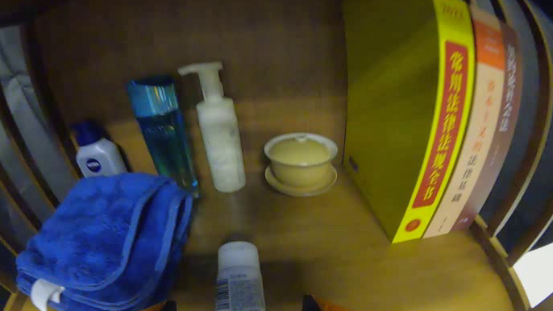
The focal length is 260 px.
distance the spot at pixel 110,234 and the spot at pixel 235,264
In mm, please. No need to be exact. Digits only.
106

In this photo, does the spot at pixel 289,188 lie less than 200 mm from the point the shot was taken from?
nope

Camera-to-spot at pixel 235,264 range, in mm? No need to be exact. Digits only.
189

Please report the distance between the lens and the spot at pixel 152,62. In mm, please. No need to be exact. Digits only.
282

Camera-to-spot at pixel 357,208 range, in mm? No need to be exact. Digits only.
298

